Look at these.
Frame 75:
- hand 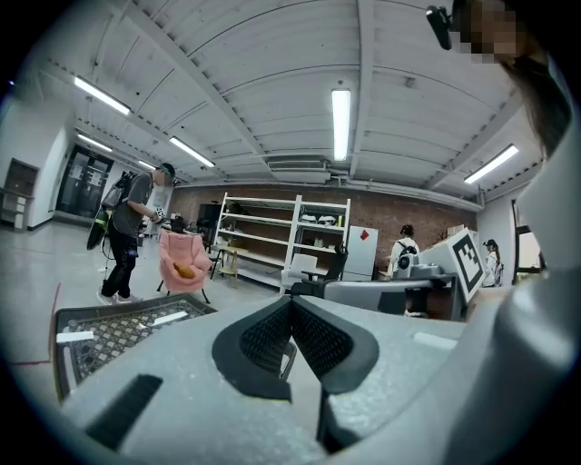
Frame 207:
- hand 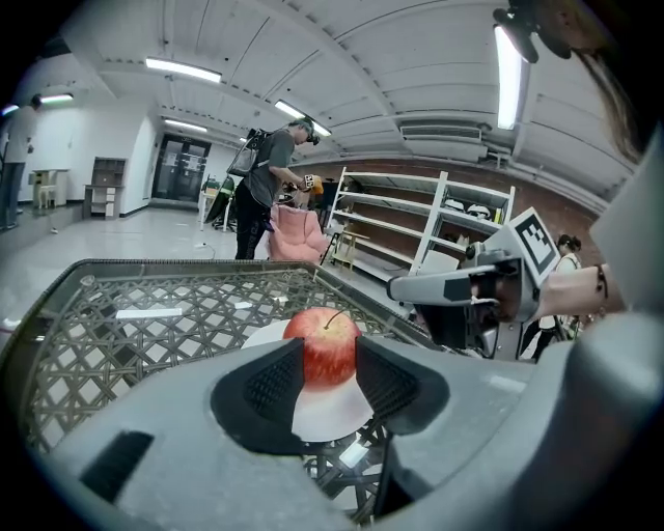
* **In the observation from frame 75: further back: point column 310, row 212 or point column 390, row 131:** point column 310, row 212
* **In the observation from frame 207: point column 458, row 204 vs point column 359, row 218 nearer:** point column 458, row 204
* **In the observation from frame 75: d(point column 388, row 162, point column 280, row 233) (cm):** 296
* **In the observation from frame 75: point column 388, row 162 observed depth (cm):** 229
